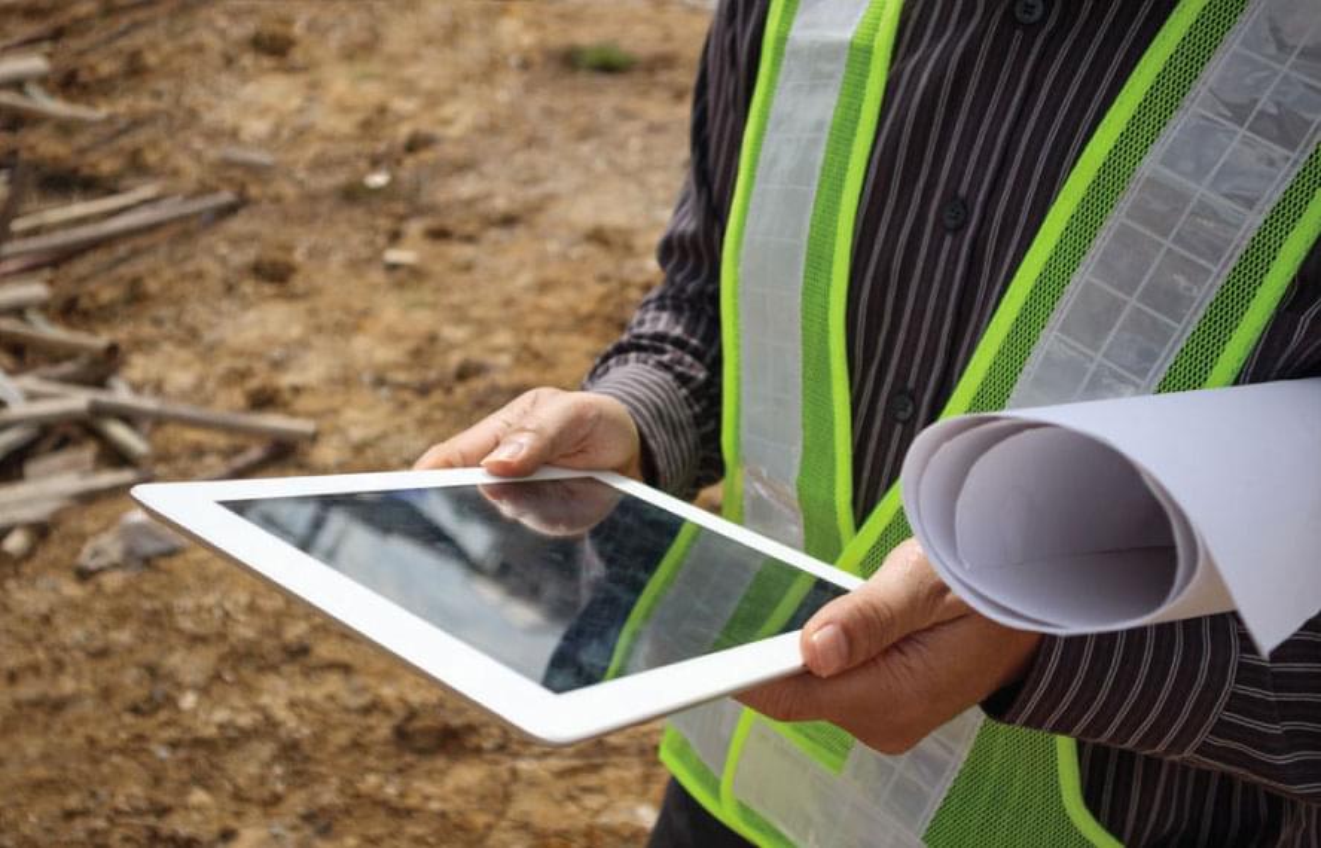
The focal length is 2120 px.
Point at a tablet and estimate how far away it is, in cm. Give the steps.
Position in the image: (525, 582)
Edge pixels: (133, 493), (793, 636)
Size in pixels = sqrt((793 - 133)**2 + (636 - 493)**2) = 675 px
Physical size ~ 24.4 cm
Depth = focal length * physical size / size in pixels = 2120 * 24.4 / 675 = 76.6 cm
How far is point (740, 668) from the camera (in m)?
0.716
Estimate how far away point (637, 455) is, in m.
0.916
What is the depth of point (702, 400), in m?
0.950
